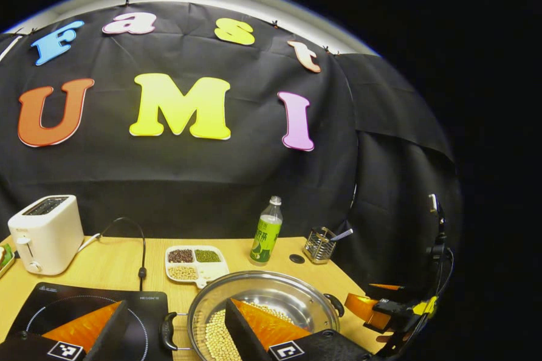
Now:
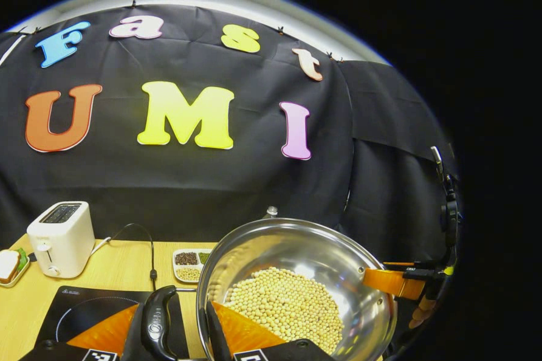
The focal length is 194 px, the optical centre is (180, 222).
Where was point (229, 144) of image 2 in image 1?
[226, 135]
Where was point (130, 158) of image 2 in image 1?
[122, 150]
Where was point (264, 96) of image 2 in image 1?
[261, 87]
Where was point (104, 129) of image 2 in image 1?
[96, 121]
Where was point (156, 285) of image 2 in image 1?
[144, 285]
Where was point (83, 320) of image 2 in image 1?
[57, 320]
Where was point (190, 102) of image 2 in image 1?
[184, 92]
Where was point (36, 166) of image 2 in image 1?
[27, 161]
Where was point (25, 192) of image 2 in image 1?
[16, 187]
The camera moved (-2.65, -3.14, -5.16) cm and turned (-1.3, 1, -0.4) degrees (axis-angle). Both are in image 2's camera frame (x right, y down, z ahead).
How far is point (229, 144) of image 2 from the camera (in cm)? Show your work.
Same point in image 1: (226, 135)
Lens distortion: too large to triangulate
Estimated depth ≈ 62.9 cm
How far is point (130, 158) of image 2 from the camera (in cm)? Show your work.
Same point in image 1: (122, 150)
Lens distortion: too large to triangulate
Estimated depth ≈ 61.1 cm
